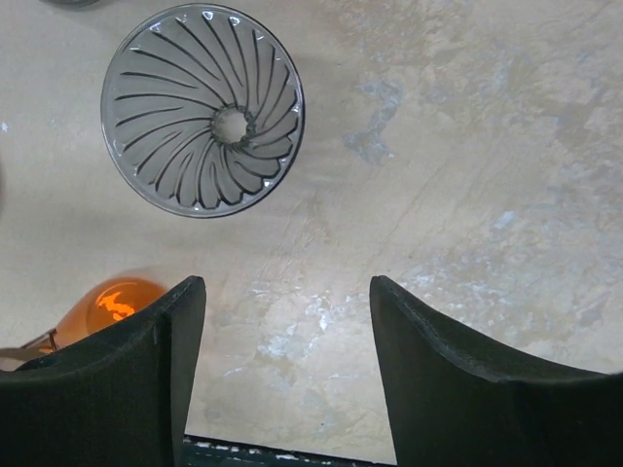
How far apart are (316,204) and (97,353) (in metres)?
0.24

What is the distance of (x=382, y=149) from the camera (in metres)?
0.30

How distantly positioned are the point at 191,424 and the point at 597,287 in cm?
32.8

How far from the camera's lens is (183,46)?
0.753 ft

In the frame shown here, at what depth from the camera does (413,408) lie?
0.324ft

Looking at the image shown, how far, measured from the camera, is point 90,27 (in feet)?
0.96

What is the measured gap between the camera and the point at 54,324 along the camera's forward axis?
0.33 metres

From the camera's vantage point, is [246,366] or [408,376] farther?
[246,366]

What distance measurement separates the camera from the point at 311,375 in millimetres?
328

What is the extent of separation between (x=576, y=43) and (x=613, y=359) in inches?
9.00

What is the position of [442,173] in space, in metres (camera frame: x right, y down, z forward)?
(0.092, -0.042, 0.304)

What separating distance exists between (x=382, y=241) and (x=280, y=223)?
2.96 inches

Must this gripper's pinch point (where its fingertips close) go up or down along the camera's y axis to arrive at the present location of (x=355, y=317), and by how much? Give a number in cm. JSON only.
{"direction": "down", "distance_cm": 4.6}

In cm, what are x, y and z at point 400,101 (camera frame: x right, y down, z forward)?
(6.1, -9.1, 29.7)

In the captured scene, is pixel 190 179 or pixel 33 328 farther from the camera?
pixel 33 328

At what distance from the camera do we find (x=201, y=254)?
31.6 cm

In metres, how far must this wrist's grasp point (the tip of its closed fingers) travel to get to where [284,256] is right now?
0.17

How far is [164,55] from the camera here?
230 millimetres

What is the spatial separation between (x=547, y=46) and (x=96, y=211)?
34.0 cm

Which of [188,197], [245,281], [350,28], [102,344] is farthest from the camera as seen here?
[245,281]

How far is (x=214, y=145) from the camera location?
0.916 feet

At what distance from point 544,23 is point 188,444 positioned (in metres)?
0.41

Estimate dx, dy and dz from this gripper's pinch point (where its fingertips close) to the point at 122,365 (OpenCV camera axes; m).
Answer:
(-0.026, 0.006, -0.074)

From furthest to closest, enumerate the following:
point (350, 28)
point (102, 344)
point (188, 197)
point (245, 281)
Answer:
point (245, 281)
point (350, 28)
point (188, 197)
point (102, 344)

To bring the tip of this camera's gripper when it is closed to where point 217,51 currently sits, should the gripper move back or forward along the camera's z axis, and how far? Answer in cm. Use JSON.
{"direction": "forward", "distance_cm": 8.6}

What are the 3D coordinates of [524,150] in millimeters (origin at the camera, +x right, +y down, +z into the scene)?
(147, -58, 301)

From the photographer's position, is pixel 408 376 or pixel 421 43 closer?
pixel 408 376
